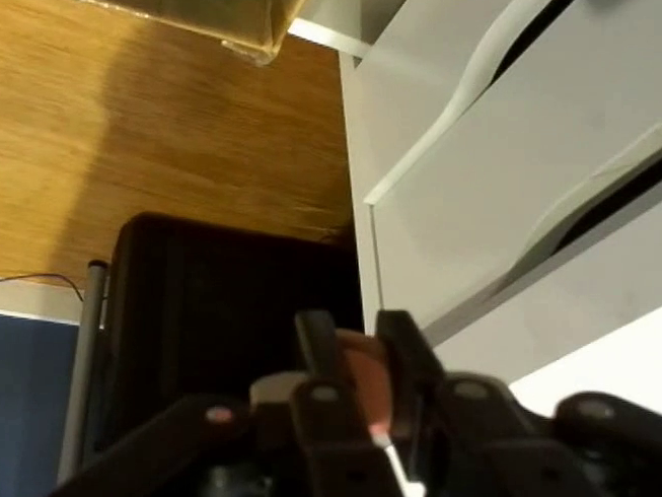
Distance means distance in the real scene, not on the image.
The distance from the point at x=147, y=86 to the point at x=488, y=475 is 1.099 metres.
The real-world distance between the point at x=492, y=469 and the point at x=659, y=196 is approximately 0.170 metres.
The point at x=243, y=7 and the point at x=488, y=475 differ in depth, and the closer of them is the point at x=488, y=475.
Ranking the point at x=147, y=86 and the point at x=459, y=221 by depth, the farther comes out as the point at x=147, y=86.
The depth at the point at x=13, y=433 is 1.323 metres.
